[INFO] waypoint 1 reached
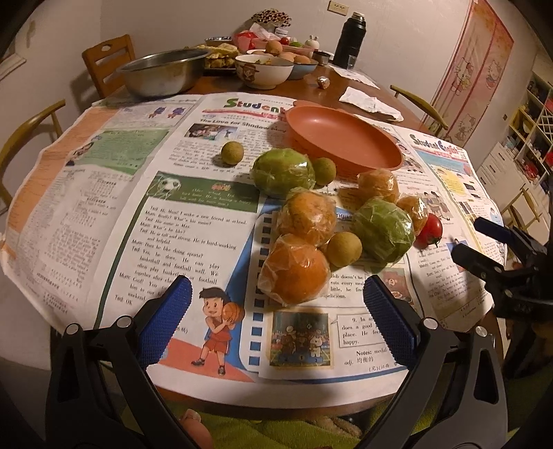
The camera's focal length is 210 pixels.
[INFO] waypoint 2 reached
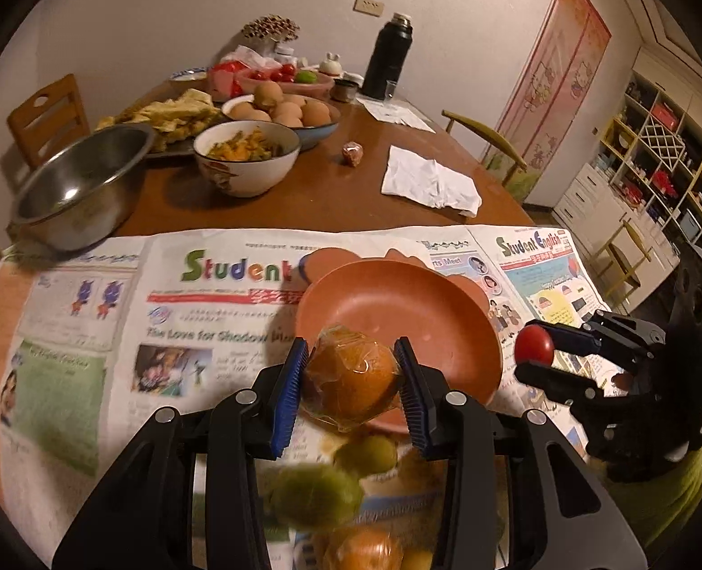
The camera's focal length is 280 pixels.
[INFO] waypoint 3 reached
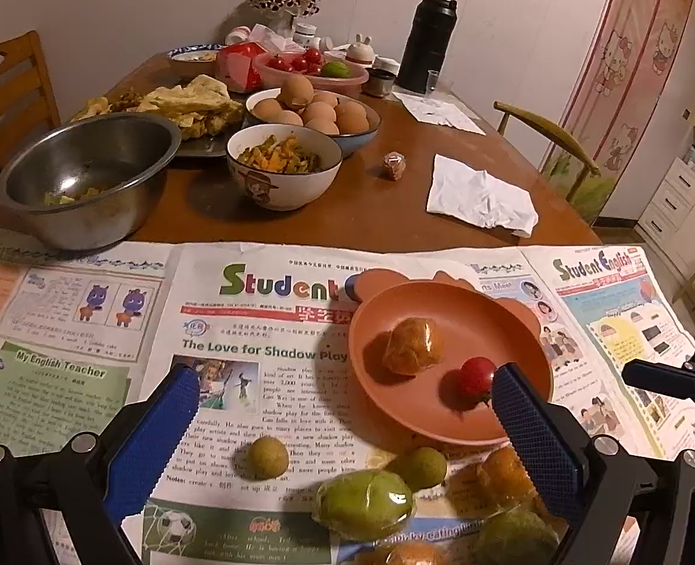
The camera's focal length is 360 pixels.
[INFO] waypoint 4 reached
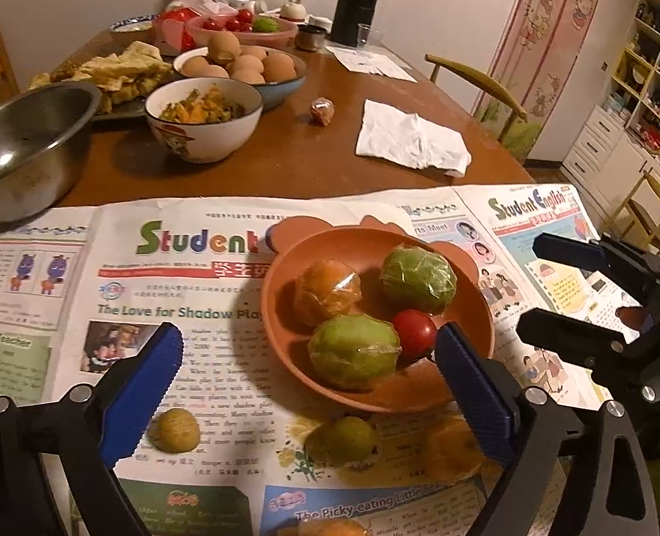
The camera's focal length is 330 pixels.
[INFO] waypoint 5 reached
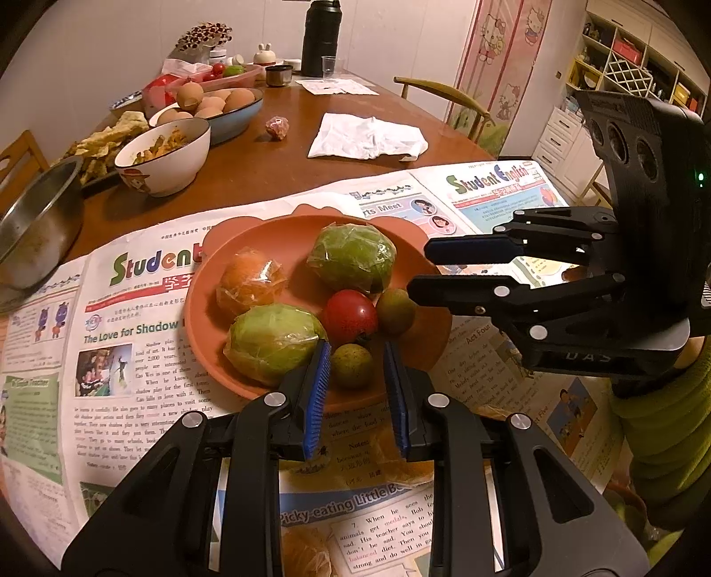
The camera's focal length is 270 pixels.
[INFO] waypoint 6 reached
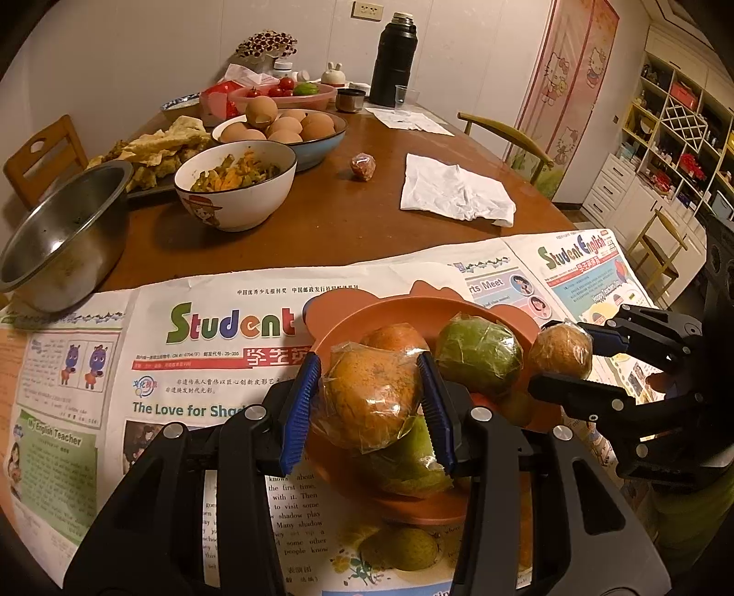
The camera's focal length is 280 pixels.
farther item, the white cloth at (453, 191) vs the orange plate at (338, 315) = white cloth
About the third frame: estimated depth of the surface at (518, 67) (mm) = 1193
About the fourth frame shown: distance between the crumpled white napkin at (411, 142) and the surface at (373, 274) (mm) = 240
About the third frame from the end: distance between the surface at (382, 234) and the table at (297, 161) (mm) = 137
